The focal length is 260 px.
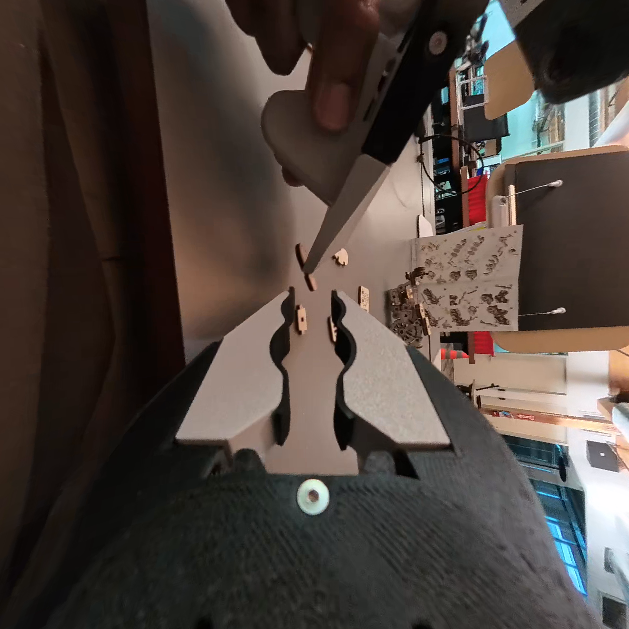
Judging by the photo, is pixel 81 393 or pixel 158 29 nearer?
pixel 81 393

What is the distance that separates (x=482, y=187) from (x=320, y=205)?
1784mm

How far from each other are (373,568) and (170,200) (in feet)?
0.442

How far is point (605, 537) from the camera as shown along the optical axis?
14.388ft

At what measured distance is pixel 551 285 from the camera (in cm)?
45.3

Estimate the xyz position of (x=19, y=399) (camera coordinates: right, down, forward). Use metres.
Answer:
(-0.083, 0.024, 0.074)

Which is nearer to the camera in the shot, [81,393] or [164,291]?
[81,393]

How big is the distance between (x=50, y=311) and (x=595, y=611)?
7883 millimetres

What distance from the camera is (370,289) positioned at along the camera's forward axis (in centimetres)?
30.8

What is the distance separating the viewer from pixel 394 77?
9.5cm

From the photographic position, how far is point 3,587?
0.074m

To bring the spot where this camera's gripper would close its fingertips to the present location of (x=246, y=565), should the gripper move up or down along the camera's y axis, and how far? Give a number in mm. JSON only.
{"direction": "down", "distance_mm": 54}

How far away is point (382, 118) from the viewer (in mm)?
102

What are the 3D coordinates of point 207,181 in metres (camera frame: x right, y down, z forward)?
(-0.052, -0.065, 0.129)

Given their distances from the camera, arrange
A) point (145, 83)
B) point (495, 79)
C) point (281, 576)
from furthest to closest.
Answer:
point (495, 79) → point (145, 83) → point (281, 576)

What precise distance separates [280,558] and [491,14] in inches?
207.20

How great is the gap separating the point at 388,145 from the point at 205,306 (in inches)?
4.16

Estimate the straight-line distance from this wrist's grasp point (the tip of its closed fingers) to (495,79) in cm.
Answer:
215.6

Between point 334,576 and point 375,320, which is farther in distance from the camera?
point 375,320

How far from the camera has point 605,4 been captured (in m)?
0.103

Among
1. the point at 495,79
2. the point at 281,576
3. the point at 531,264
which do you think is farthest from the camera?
the point at 495,79

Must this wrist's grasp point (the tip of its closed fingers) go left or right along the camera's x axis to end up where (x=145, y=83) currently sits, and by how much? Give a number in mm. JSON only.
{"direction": "left", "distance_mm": 70}

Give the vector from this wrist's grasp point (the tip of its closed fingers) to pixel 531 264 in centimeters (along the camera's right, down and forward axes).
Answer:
(37.3, -7.2, 30.1)

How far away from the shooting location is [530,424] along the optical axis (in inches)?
196.43

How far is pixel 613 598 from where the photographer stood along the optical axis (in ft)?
14.095

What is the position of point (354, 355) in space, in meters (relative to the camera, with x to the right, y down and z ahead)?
(0.014, 0.014, 0.090)

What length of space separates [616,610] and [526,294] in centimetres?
763.8
